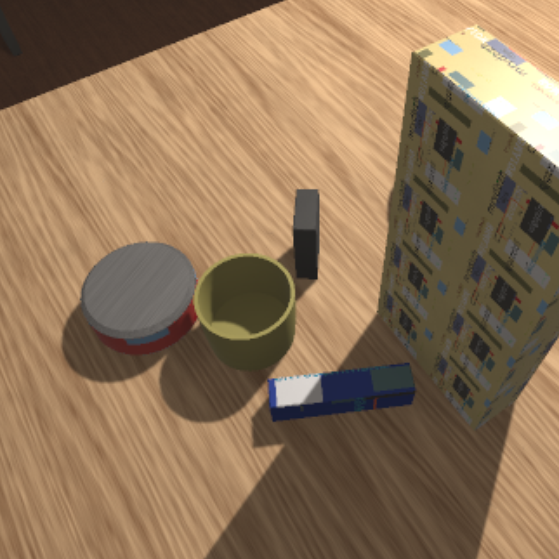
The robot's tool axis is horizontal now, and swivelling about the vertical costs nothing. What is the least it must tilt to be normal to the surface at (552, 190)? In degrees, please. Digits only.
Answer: 0
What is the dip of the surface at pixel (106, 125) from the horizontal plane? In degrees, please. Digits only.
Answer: 0
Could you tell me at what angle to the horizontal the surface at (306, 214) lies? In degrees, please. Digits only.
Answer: 1
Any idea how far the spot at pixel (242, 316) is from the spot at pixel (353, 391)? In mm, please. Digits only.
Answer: 109
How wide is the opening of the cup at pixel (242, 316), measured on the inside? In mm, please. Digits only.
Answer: 64
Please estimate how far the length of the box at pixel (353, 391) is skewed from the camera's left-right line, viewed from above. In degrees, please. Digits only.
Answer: 5
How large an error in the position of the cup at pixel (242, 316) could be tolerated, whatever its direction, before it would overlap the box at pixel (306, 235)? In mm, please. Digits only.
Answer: 22
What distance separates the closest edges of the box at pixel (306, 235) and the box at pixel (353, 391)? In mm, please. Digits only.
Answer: 92
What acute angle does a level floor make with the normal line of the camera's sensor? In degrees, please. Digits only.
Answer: 57
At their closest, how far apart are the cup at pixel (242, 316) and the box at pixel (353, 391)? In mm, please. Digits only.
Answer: 19
